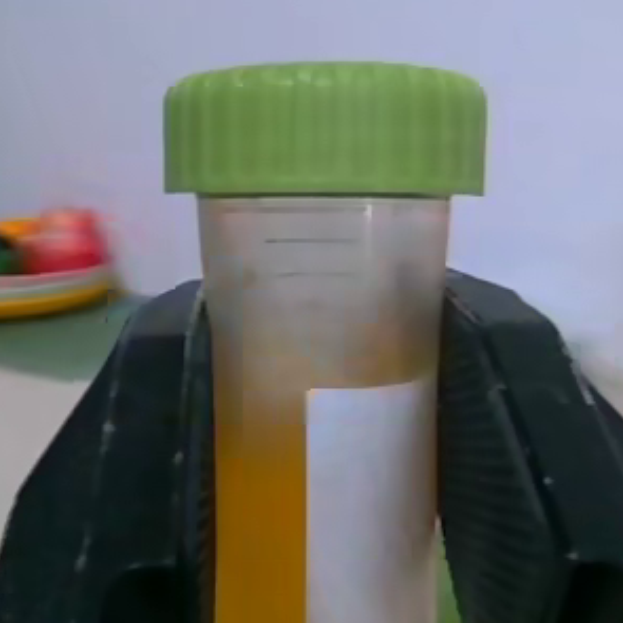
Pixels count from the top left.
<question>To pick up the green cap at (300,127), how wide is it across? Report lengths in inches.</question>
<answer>0.5 inches wide.</answer>
